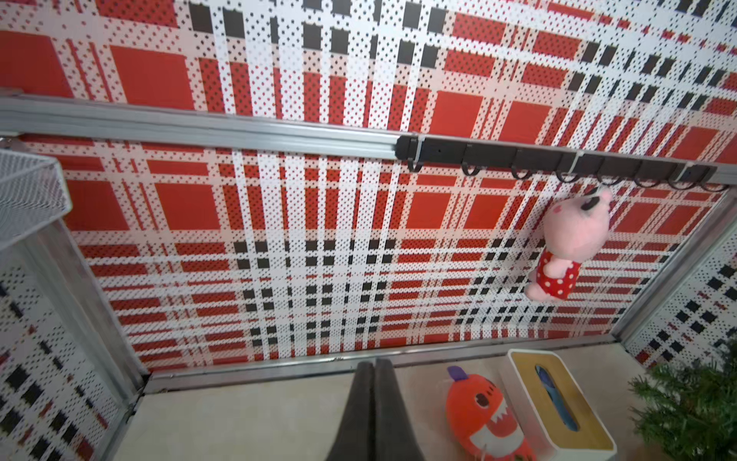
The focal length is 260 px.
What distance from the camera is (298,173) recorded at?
36.8 centimetres

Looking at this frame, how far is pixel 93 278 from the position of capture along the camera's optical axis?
1.261 feet

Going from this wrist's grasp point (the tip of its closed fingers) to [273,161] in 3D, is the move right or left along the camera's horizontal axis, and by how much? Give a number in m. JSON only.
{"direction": "left", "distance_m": 0.135}

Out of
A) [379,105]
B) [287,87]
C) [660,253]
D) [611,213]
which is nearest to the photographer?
[287,87]

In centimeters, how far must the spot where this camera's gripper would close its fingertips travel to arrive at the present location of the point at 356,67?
31.7

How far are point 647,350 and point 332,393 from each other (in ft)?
2.816

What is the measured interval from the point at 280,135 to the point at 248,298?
0.304 metres

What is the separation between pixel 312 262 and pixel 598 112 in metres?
0.517

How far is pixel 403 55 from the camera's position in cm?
31.3

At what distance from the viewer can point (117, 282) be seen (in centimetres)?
39.9

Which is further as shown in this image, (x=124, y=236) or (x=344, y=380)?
(x=344, y=380)

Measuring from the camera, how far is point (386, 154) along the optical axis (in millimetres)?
338

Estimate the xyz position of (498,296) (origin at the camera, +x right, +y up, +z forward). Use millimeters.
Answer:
(305, -155, 630)

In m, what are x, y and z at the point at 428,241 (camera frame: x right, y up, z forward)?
(0.106, -0.025, 0.491)

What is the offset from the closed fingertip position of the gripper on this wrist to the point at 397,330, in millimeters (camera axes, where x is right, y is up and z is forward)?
(61, -183, 534)

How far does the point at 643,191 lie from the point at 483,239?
33.1cm

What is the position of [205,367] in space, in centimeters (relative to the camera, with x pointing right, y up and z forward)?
(-34.5, -27.1, 53.6)

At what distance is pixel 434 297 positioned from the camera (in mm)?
588

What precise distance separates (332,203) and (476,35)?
278 millimetres

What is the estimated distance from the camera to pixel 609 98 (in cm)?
39.6

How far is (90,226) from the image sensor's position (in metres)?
0.348

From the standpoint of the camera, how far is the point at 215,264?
421 mm

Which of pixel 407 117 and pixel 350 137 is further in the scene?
pixel 407 117

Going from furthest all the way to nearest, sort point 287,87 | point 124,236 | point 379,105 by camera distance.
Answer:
point 124,236 → point 379,105 → point 287,87

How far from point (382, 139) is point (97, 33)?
0.303m

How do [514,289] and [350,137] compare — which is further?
[514,289]

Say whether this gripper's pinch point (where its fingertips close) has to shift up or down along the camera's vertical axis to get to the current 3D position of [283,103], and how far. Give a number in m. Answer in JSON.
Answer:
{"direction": "up", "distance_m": 0.192}
